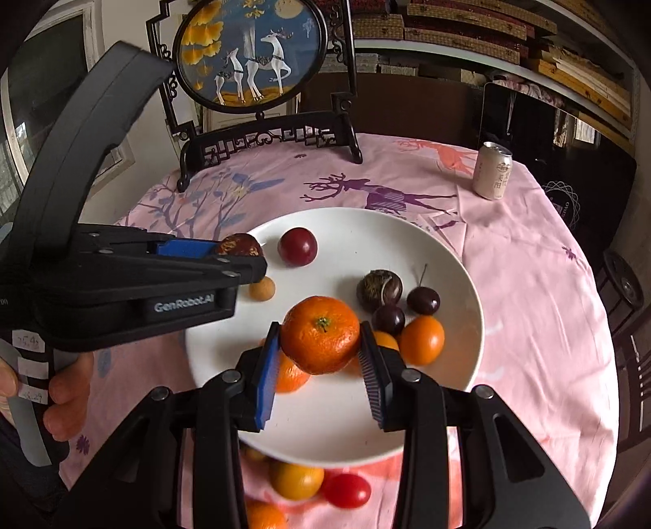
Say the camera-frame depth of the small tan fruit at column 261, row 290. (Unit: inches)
Somewhere near 8.8 in.

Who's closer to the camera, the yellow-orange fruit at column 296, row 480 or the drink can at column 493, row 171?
The yellow-orange fruit is closer to the camera.

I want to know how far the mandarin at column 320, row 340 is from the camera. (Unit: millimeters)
Maybe 103 mm.

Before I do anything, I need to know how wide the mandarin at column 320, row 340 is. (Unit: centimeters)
3.6 cm or so.

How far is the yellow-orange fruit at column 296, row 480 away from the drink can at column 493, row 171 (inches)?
Just about 17.9 in.

